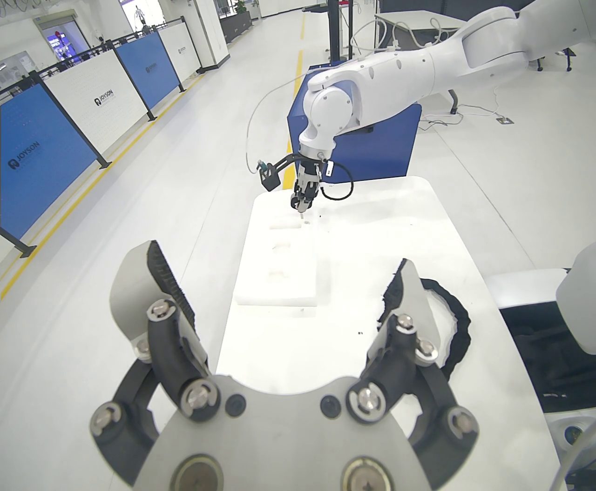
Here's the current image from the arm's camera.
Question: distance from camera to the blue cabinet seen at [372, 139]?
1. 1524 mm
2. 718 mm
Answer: 2

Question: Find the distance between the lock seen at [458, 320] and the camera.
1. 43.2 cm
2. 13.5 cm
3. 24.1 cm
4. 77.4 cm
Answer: 1

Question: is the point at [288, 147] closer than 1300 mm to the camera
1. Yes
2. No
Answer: 2

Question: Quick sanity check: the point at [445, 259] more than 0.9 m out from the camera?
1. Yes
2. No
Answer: 2

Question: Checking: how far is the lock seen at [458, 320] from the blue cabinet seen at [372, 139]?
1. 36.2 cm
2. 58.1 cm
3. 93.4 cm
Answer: 2

